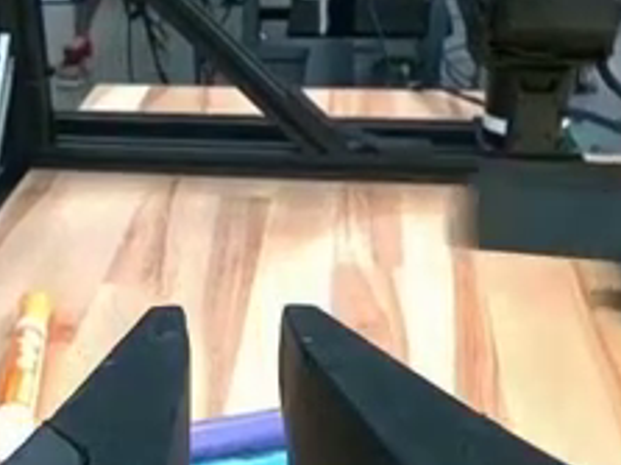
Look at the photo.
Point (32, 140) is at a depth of 66 centimeters.
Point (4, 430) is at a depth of 40 centimeters.
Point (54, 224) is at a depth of 60 centimeters.
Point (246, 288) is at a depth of 54 centimeters.
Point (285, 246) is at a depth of 58 centimeters.
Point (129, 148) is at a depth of 67 centimeters.
